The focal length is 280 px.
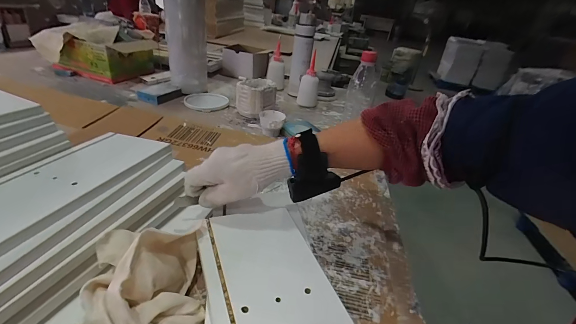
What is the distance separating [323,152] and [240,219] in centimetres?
13.2

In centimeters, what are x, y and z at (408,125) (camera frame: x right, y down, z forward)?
(13.2, -4.0, 30.4)

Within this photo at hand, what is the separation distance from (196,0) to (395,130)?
0.655 metres

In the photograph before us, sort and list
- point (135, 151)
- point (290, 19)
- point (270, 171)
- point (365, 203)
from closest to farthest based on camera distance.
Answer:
point (270, 171)
point (135, 151)
point (365, 203)
point (290, 19)

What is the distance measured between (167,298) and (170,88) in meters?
0.665

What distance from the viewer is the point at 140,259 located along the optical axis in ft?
0.826

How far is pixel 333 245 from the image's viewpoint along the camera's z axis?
398mm

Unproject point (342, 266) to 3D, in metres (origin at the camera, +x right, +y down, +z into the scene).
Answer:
(0.072, 0.139, 0.368)

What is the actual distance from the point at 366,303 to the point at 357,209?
0.559 ft

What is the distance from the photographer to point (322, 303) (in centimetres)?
26.9

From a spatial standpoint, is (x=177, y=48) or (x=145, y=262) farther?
(x=177, y=48)

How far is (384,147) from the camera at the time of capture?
0.322 metres

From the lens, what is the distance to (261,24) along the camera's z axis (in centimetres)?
250.0

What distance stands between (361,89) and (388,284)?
41.0 cm

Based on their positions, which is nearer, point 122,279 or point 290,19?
point 122,279

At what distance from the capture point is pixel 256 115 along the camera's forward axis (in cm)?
75.0

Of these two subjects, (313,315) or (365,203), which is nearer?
(313,315)

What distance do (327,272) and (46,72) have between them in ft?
3.248

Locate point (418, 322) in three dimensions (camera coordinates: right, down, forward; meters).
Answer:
(0.151, 0.186, 0.322)

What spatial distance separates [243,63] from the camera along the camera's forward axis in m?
1.026

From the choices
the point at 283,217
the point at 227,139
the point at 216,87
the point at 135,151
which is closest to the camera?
the point at 283,217

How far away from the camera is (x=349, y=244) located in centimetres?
40.2

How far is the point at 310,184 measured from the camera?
14.51 inches
